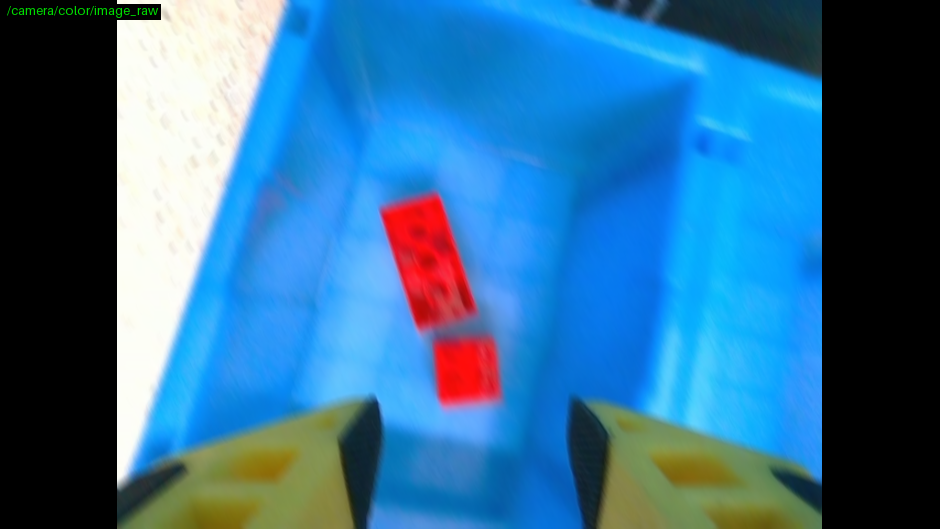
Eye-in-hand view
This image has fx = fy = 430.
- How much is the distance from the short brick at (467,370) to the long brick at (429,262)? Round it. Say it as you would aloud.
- two inches
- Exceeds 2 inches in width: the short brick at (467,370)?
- no
